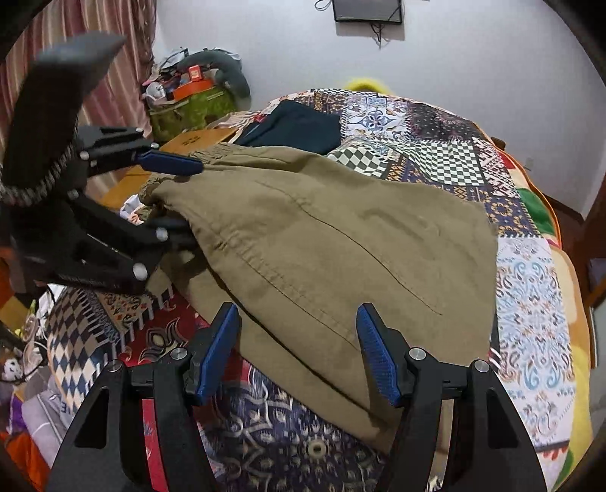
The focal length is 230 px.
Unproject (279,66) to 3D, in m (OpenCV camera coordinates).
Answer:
(-0.117, -1.287, 1.251)

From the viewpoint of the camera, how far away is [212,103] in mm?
1329

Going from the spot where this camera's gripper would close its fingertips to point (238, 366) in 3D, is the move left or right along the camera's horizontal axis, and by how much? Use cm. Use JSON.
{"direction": "left", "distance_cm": 3.2}

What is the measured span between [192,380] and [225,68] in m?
1.824

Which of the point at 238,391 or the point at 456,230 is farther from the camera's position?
the point at 456,230

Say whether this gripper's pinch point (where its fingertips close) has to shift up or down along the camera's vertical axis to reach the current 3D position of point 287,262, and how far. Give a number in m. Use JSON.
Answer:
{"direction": "up", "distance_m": 0.029}

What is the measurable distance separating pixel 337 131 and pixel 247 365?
1.862 ft

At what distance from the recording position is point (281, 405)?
101 millimetres

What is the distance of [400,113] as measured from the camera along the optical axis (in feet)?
1.868

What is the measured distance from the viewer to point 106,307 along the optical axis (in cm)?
13.3

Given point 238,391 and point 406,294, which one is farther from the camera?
point 406,294

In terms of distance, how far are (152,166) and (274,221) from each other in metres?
0.106

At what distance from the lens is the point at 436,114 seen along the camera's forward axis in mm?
514

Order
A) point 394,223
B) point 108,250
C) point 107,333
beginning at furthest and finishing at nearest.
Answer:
point 394,223 > point 107,333 > point 108,250

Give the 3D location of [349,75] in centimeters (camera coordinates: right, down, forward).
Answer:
(34.0, -112.4, 116.6)

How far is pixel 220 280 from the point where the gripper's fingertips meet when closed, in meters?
0.055

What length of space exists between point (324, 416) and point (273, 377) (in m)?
0.035

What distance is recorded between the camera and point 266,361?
0.114 m

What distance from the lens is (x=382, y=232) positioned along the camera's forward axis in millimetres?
197

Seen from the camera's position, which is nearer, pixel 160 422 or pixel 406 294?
pixel 160 422

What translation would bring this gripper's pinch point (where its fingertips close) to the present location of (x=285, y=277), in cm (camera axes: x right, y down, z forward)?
(-0.7, -2.1, 0.3)

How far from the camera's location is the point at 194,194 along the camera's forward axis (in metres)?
0.157

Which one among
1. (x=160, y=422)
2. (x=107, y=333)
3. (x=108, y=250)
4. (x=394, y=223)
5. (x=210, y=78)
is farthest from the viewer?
(x=210, y=78)

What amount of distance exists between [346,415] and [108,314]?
0.565ft

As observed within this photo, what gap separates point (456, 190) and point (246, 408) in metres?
0.457

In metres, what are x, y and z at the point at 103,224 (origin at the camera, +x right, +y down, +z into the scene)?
(-0.097, -0.013, 0.087)

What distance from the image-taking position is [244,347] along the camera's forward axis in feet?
0.388
